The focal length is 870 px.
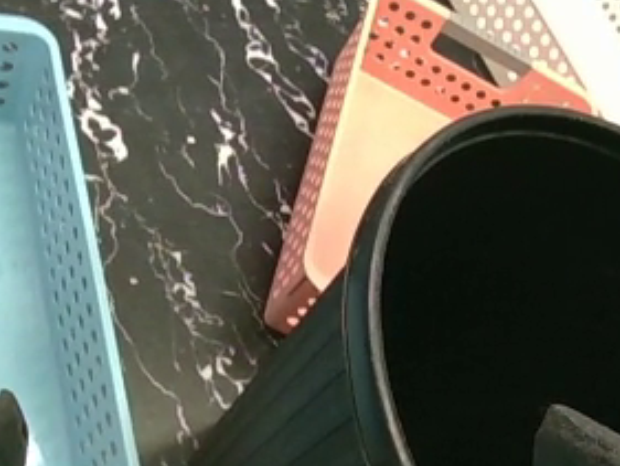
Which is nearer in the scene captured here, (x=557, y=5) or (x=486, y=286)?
(x=486, y=286)

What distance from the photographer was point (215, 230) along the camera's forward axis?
1.922ft

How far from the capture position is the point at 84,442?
44.4 centimetres

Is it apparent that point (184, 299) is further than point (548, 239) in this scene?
Yes

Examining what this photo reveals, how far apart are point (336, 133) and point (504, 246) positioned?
0.595ft

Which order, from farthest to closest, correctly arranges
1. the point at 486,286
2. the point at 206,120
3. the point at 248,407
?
the point at 206,120 → the point at 486,286 → the point at 248,407

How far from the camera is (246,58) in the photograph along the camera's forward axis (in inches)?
26.85

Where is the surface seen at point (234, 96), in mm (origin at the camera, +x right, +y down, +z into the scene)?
(-56, -101, 658)

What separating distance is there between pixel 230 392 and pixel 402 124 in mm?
295

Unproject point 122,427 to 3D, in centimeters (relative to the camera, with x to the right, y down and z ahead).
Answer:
(-8.8, 9.1, 39.7)

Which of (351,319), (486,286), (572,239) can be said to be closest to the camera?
(351,319)

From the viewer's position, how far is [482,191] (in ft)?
1.22

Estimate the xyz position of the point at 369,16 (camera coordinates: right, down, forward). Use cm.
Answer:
(4.2, -15.4, 63.8)

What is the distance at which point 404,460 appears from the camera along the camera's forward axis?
0.24 m

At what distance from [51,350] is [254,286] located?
14.6cm

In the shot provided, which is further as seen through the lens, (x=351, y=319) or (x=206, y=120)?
(x=206, y=120)

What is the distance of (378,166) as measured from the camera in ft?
2.25

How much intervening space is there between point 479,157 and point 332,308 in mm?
97

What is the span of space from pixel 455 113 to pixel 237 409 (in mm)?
428

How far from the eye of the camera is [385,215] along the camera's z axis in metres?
0.28

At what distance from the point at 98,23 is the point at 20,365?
0.899ft

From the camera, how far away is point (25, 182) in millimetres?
535

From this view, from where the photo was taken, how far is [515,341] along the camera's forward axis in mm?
450
